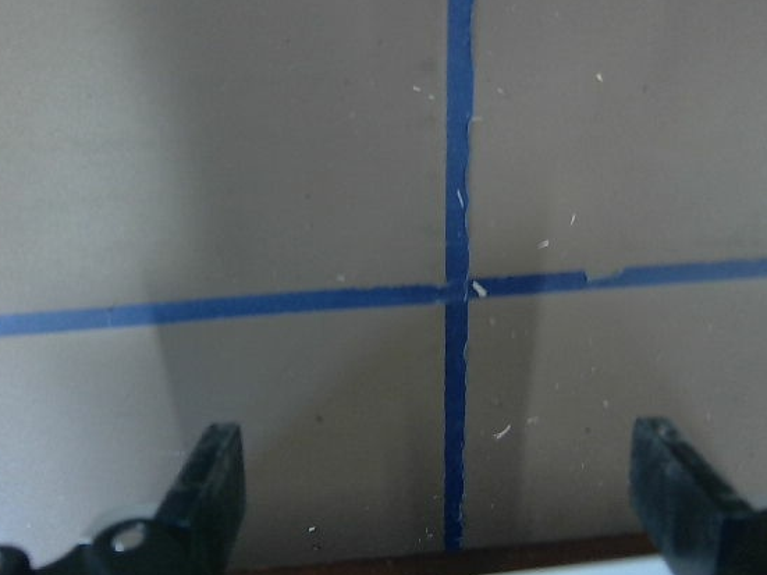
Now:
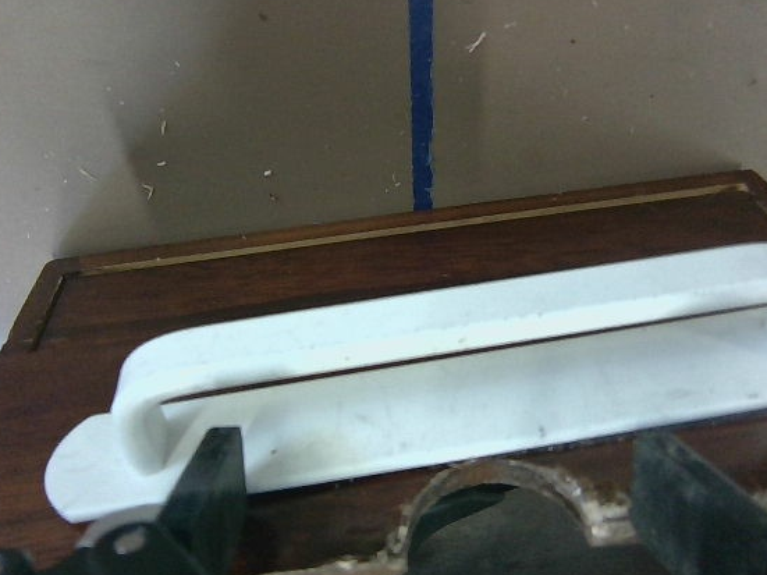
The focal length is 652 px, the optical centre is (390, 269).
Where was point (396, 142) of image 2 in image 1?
[429, 504]
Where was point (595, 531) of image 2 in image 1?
out of view
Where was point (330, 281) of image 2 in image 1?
out of view
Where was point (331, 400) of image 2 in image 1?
out of view
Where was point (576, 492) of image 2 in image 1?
out of view
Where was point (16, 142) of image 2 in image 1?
[91, 509]
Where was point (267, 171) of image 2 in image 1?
[312, 528]
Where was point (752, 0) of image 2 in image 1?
[743, 398]
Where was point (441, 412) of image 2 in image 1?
out of view
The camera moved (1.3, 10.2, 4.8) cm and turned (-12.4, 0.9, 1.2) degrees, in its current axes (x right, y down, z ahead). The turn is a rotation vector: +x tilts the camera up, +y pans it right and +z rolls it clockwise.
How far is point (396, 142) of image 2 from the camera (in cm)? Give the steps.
In image 1: (429, 504)
Lens distortion: small
Corrected for the turn = (429, 504) rotated by (12.4, -0.9, -1.2) degrees = (420, 353)
Disparity in y = 353 − 142 = 211 px
Pixels from centre = 353 − 269 = 84 px
Depth = (focal length × move down − pixels from centre × move ahead) ÷ disparity = (652 × 10.2 − 84 × 4.8) ÷ 211 = (6650.4 − 403.2) ÷ 211 = 6247.2 ÷ 211 = 29.6 cm
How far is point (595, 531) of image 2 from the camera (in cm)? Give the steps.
In image 1: out of view, so can't triangulate
Depth ≈ 15.6 cm
